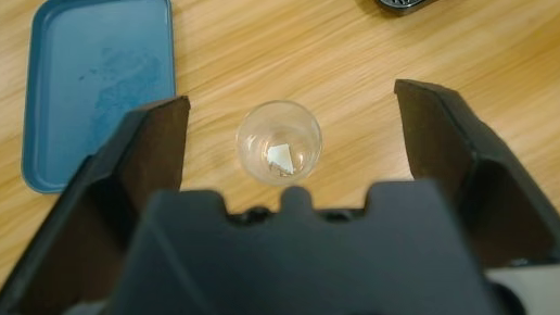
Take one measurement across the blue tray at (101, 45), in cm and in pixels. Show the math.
True span ≈ 17.2 cm
Opposite edges: (27, 88), (174, 88)
Span in the image = 174 - 27 = 147 px
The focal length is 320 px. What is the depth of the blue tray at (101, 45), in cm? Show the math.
Distance from the camera = focal length · true span / span in the image = 320 · 17.2 / 147 = 37.4 cm
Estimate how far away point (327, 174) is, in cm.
33.8
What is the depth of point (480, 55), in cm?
35.7
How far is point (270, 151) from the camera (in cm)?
34.5
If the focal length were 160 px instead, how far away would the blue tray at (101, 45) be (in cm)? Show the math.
Distance from the camera = focal length · true span / span in the image = 160 · 17.2 / 147 = 18.7 cm
